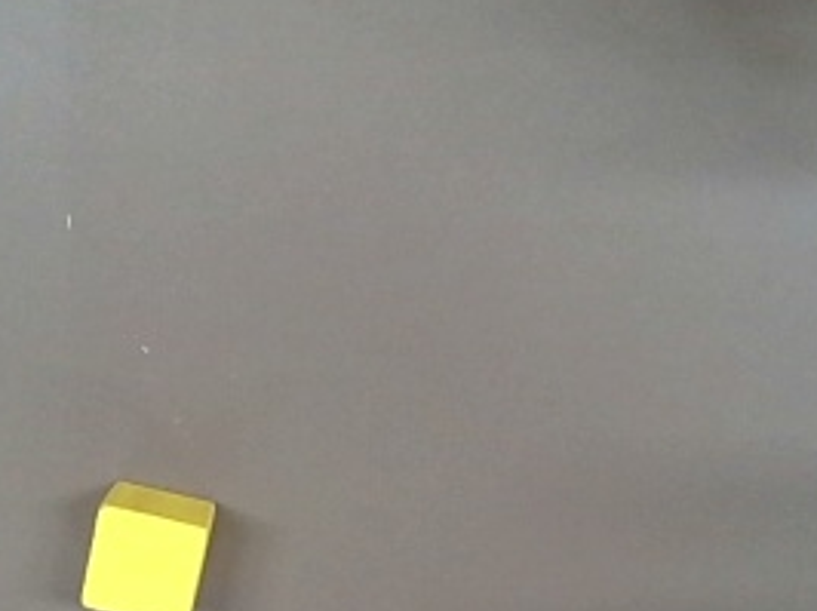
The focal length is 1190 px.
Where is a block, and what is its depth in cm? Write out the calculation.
Location: (148, 541)
Opposite edges: (94, 543), (199, 566)
Size in pixels = sqrt((199 - 94)^2 + (566 - 543)^2) = 107 px
Actual size: about 4.8 cm
Depth = focal length * actual size / size in pixels = 1190 * 4.8 / 107 = 53.4 cm
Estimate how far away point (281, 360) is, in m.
0.563
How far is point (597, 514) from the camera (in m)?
0.581
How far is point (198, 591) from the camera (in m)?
0.588
